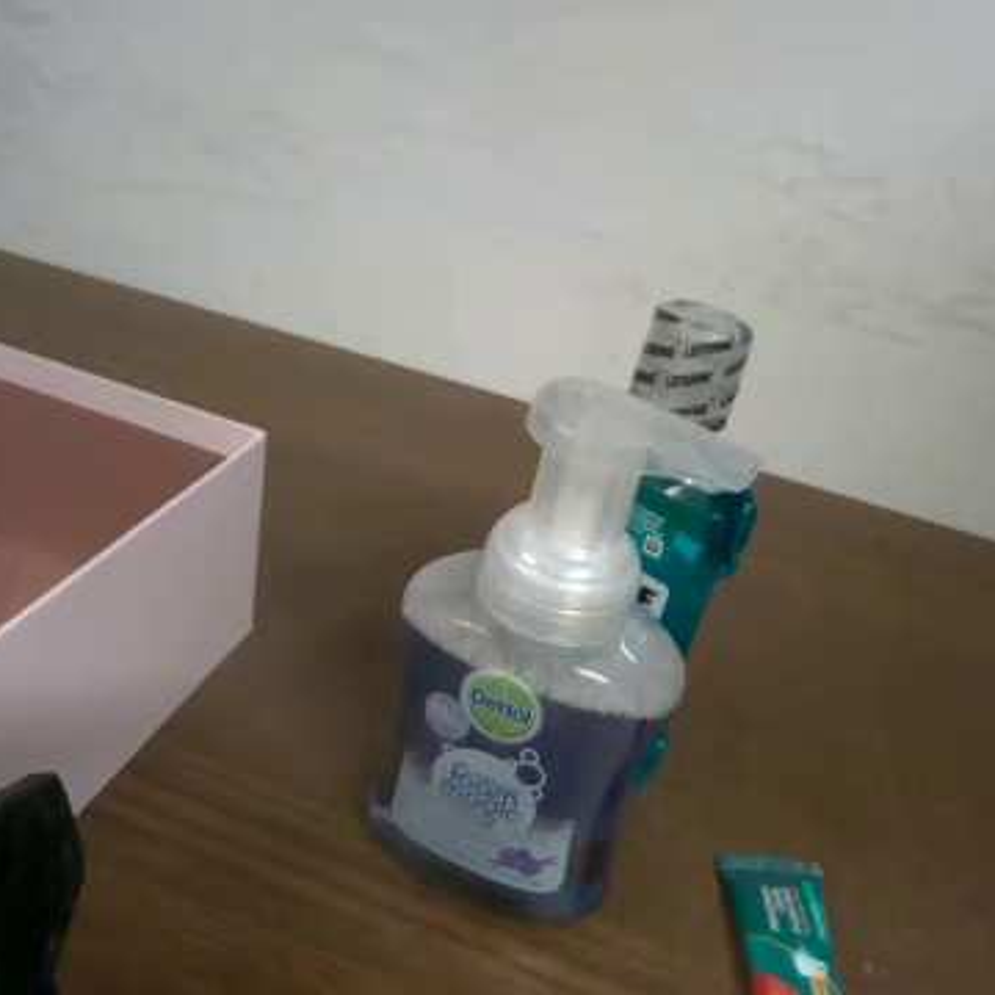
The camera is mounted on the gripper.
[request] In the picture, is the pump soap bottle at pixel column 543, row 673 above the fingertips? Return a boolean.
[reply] True.
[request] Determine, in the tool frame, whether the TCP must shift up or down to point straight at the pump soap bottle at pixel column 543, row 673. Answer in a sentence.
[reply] To aim directly at the pump soap bottle at pixel column 543, row 673, the end effector must shift, in its own frame, down.
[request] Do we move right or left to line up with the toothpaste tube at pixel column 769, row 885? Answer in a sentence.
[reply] Relative to the end effector, the toothpaste tube at pixel column 769, row 885 falls on the right.
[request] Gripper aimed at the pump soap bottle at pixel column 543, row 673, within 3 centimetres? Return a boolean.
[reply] false
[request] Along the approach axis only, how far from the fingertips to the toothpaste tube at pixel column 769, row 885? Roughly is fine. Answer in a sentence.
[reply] The gripper's remaining advance to be level with the toothpaste tube at pixel column 769, row 885 is 15 centimetres.
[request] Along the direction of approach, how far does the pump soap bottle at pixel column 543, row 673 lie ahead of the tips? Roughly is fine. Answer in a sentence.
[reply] For the fingertips to be even with the pump soap bottle at pixel column 543, row 673, the arm must advance 12 centimetres.
